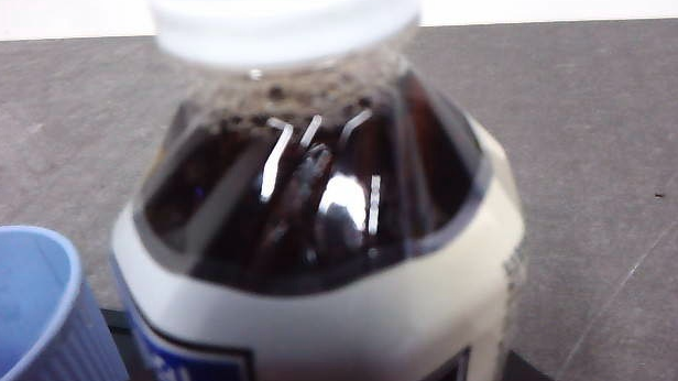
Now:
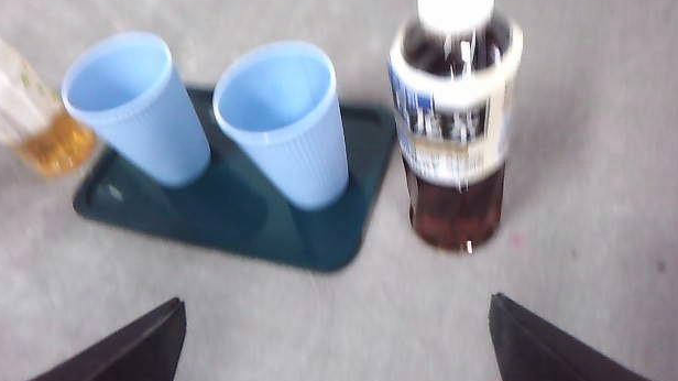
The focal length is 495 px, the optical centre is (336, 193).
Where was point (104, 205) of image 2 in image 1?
out of view
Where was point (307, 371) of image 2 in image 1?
out of view
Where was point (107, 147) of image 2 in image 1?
out of view
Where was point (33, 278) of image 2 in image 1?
out of view
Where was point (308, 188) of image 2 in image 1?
out of view
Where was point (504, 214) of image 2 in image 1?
out of view
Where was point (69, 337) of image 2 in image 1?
out of view
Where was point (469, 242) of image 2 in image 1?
out of view
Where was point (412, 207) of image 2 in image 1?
out of view
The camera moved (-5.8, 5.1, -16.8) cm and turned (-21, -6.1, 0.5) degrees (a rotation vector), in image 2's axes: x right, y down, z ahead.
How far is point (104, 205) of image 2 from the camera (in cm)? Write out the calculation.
Match in image 1: out of view, so can't triangulate
Depth by eye ≈ 43.7 cm
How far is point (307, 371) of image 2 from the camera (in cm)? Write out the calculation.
Match in image 1: out of view, so can't triangulate
Depth by eye ≈ 33.3 cm
